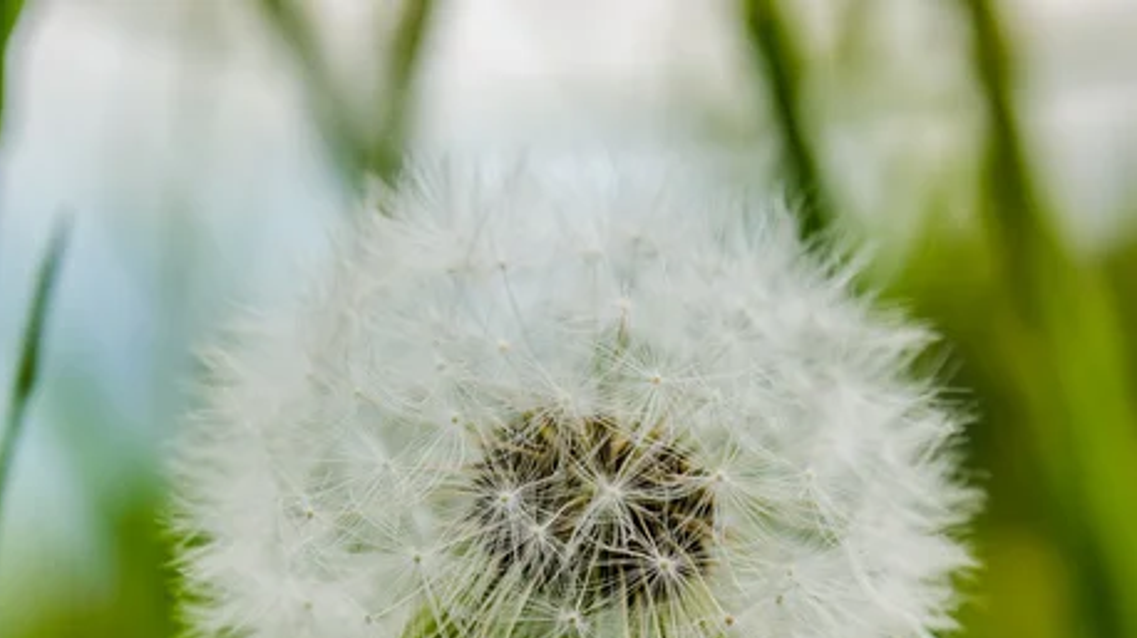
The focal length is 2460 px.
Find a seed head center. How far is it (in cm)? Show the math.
Position in the image: (592, 510)
Endpoints: (472, 475), (713, 542)
Size in pixels = √((713 - 472)² + (542 - 475)²) = 250 px
True size ≈ 1.4 cm
Distance from the camera = focal length · true size / size in pixels = 2460 · 1.4 / 250 = 13.8 cm
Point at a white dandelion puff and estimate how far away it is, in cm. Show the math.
Position in the image: (572, 515)
Endpoints: (184, 530), (966, 492)
Size in pixels = √((966 - 184)² + (530 - 492)²) = 783 px
True size ≈ 4.5 cm
Distance from the camera = focal length · true size / size in pixels = 2460 · 4.5 / 783 = 14.1 cm
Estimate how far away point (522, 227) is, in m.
0.15
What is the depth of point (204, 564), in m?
0.14
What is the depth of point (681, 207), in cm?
15.0
